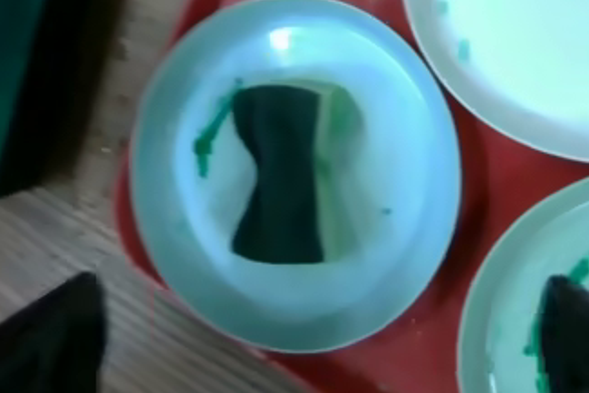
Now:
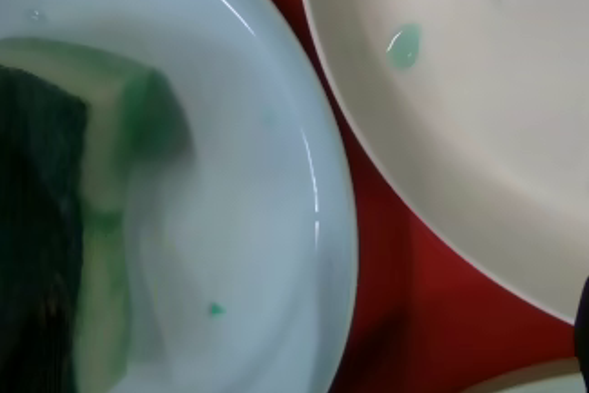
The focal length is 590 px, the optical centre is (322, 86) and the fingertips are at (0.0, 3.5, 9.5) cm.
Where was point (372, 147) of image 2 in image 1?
[461, 98]
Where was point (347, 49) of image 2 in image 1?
[437, 55]
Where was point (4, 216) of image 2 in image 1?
[281, 158]
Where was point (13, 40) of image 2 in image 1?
[268, 84]
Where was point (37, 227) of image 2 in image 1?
[296, 163]
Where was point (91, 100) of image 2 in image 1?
[321, 93]
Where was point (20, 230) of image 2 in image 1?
[289, 165]
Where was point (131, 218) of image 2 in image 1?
[335, 166]
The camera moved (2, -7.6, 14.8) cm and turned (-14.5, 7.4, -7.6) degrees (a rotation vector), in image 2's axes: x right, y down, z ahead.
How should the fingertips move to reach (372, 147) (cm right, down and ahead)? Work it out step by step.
In image 1: (461, 98)
Lens distortion: small
Without the rotation = (461, 98) rotated by (14.5, -7.4, 7.6) degrees = (392, -39)
Disparity in y = -39 - 147 = -186 px
Pixels from centre = -39 - 86 = -125 px
Depth = (focal length × move down - pixels from centre × move ahead) / disparity = (590 × (-7.6) - (-125) × 14.8) / (-186) = (-4484 - (-1850)) / (-186) = -2634 / (-186) = 14.2 cm
Right of the camera = (x - centre x) × depth / focal length = (372 - 322) × 14.2 / 590 = 1.2 cm
Down from the camera = (y - centre y) × depth / focal length = (147 - 86) × 14.2 / 590 = 1.5 cm
From the fingertips = (right, down, depth) - fingertips = (1.2, 1.5, 14.2) - (0.0, 3.5, 9.5) = (1.2, -2.0, 4.7) cm
Between the fingers? no
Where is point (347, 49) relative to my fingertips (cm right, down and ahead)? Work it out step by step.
In image 1: (437, 55)
Lens distortion: small
Without the rotation = (437, 55) rotated by (14.5, -7.4, 7.6) degrees = (376, -87)
Disparity in y = -87 - 49 = -136 px
Pixels from centre = -87 - 86 = -173 px
Depth = (focal length × move down - pixels from centre × move ahead) / disparity = (590 × (-7.6) - (-173) × 14.8) / (-136) = (-4484 - (-2560.4)) / (-136) = -1923.6 / (-136) = 14.1 cm
Right of the camera = (x - centre x) × depth / focal length = (347 - 322) × 14.1 / 590 = 0.6 cm
Down from the camera = (y - centre y) × depth / focal length = (49 - 86) × 14.1 / 590 = -0.9 cm
From the fingertips = (right, down, depth) - fingertips = (0.6, -0.9, 14.1) - (0.0, 3.5, 9.5) = (0.6, -4.4, 4.6) cm
Between the fingers? no
